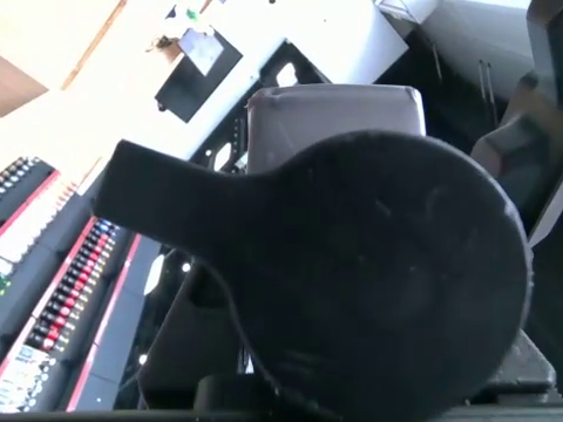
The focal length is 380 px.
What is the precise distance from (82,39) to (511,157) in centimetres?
99.6

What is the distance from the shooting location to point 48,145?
1.018m

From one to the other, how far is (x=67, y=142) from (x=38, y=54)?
221mm

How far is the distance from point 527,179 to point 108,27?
3.209 feet

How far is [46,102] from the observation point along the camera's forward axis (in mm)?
871

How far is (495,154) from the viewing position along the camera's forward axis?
207 millimetres

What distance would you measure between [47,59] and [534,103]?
1043 millimetres

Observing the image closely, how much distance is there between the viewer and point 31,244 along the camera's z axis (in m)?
2.596

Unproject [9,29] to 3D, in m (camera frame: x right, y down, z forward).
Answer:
(-0.625, -0.418, 0.878)

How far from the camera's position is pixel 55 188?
3.095 metres

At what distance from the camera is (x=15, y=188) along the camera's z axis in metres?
2.872

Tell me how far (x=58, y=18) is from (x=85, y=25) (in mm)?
58

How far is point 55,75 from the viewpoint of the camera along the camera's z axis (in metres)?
0.935

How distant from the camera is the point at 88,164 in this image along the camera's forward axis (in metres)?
1.057

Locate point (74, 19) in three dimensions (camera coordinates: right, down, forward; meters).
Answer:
(-0.479, -0.445, 0.884)

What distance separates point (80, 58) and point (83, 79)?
58 mm

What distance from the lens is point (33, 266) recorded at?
2.527 metres

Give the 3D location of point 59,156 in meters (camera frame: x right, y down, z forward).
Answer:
(-0.600, -0.148, 1.034)
